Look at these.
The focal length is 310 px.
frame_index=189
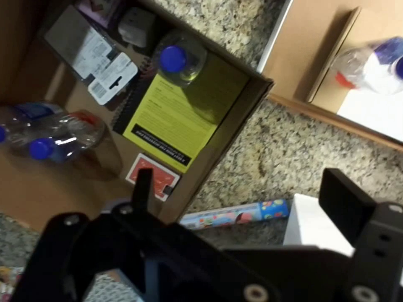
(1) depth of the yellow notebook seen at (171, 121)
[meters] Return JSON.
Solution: {"value_m": 0.545}
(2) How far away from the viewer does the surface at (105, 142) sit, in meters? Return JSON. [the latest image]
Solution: {"value_m": 0.606}
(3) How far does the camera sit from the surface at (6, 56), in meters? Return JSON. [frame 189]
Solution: {"value_m": 0.524}
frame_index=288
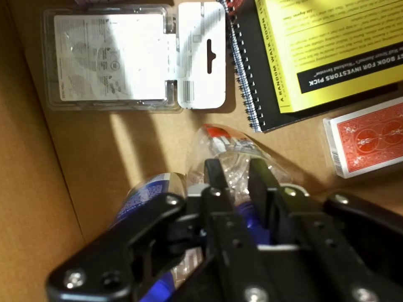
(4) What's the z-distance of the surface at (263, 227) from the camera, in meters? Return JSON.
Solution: {"value_m": 0.152}
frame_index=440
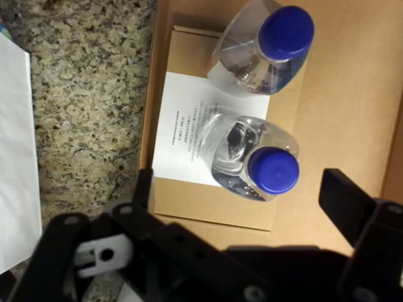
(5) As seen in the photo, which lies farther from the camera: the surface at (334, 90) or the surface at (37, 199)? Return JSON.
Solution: {"value": "surface at (334, 90)"}
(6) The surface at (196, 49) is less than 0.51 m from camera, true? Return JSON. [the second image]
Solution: {"value": true}
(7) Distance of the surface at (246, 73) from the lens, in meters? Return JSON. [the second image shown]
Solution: {"value_m": 0.314}
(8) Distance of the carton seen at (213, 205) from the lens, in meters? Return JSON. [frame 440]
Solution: {"value_m": 0.386}
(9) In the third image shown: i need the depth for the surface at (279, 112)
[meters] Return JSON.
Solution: {"value_m": 0.377}
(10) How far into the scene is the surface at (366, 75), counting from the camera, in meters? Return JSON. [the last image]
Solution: {"value_m": 0.403}
